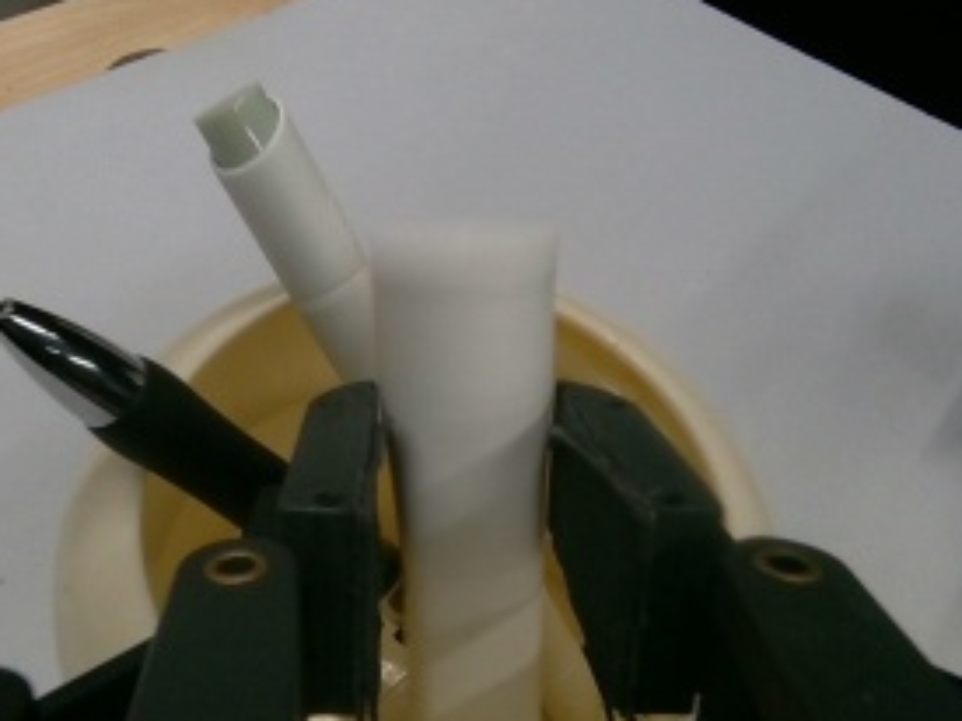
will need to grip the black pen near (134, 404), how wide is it That'd be about 1.0 centimeters.
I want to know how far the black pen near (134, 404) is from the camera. The black pen near (134, 404) sits about 8.5 centimeters away.
